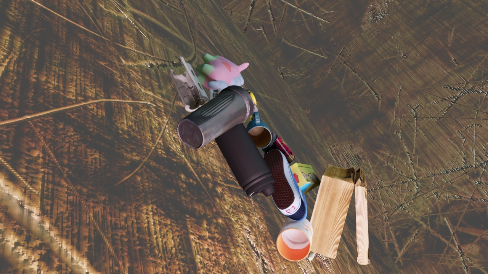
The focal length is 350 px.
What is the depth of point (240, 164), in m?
0.848
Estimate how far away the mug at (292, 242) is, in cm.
87.7
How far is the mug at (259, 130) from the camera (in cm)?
118.2
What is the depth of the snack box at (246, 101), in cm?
129.3
